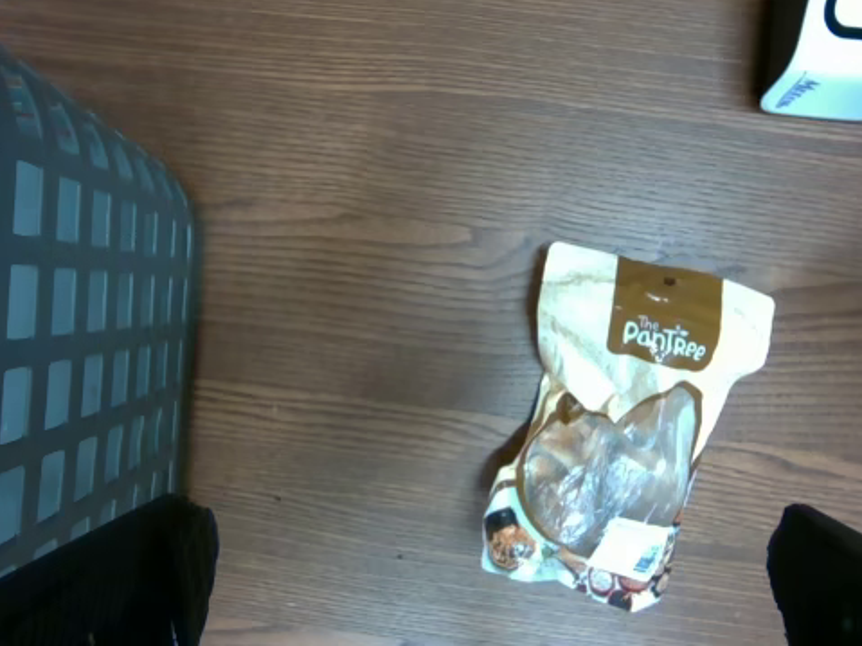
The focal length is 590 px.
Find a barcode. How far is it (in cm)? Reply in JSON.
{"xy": [645, 564], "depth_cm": 37.2}
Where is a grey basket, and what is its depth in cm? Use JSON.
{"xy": [53, 261], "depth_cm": 22.4}
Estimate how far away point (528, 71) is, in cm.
39.1
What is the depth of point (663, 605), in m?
0.402
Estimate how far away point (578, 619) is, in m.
0.401
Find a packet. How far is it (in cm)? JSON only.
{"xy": [652, 330], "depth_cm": 35.3}
